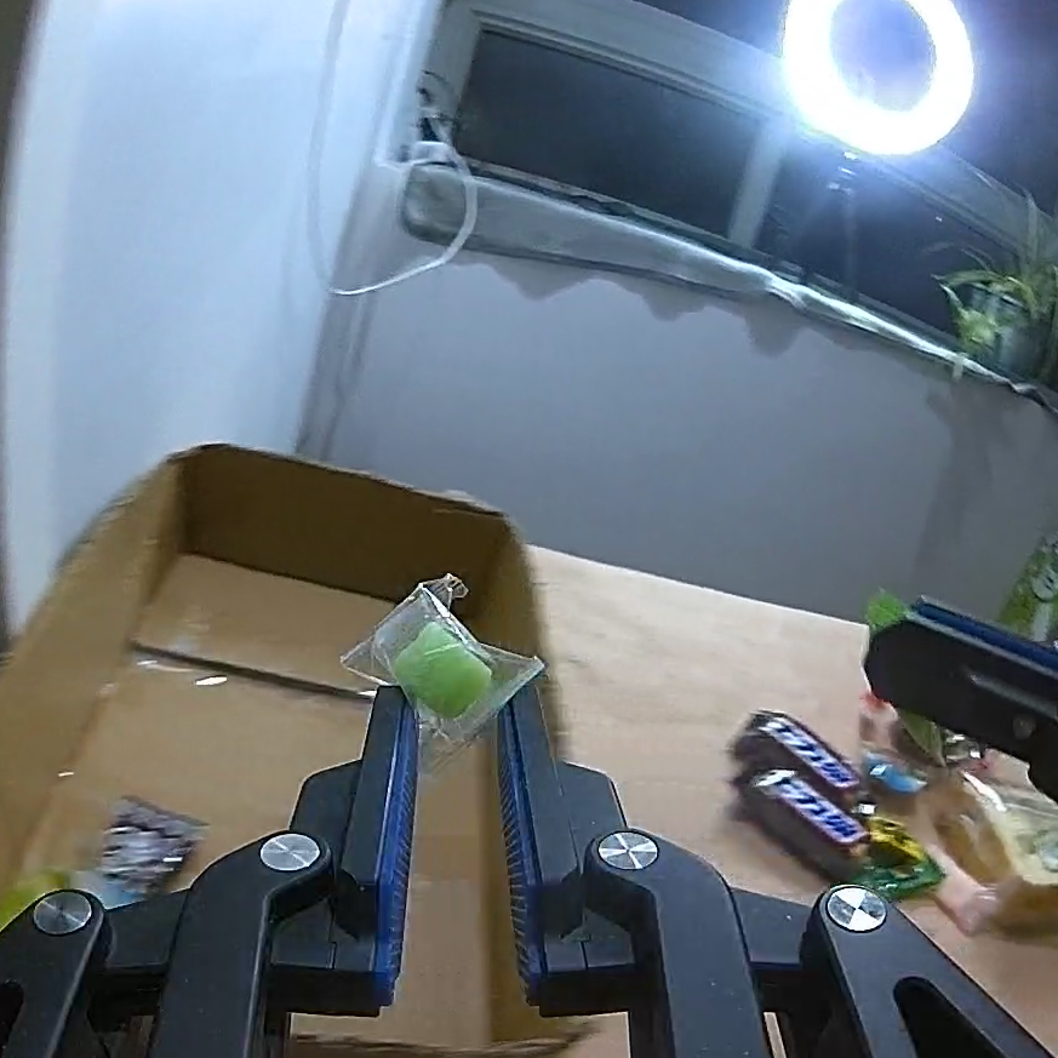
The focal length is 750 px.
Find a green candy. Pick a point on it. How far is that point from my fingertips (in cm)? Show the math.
Where the fingertips would meet: at (455, 712), depth ≈ 13.1 cm
Green candy: at (441, 670), depth ≈ 11.9 cm
Ahead = object depth - fingertip depth = 11.9 - 13.1 = -1.2 cm
Right of the fingertips ≈ -0.2 cm
Down from the fingertips ≈ -1.0 cm
Straight-line distance = sqrt(ahead^2 + right^2 + down^2) = sqrt((-1.2)^2 + (-0.2)^2 + (-1.0)^2) = 1.6 cm
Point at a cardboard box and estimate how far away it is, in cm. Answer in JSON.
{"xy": [178, 675], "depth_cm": 27.9}
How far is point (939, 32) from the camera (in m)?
0.64
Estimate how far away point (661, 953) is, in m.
0.06
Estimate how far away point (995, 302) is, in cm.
72.2
